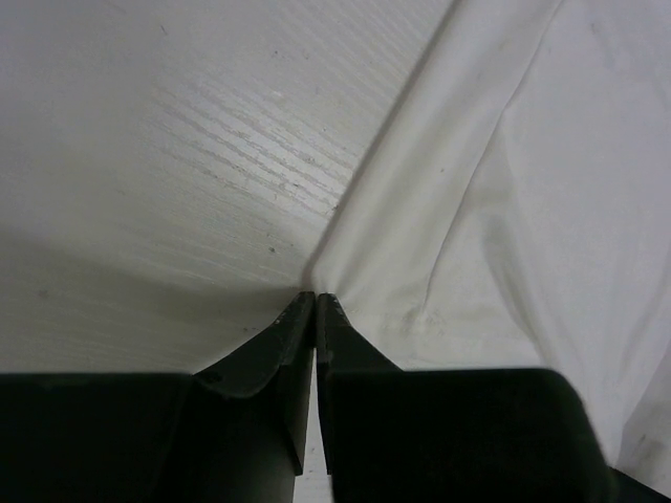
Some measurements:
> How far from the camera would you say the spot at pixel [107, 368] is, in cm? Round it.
12 centimetres.
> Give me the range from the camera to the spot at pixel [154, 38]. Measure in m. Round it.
It's about 0.11 metres away.
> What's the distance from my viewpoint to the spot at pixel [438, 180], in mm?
The spot at pixel [438, 180] sits about 172 millimetres away.
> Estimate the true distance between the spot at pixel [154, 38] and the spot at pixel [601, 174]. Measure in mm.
Roughly 241 millimetres.
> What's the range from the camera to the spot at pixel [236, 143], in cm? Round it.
The spot at pixel [236, 143] sits about 13 centimetres away.
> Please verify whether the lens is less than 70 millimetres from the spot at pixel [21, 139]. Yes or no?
no
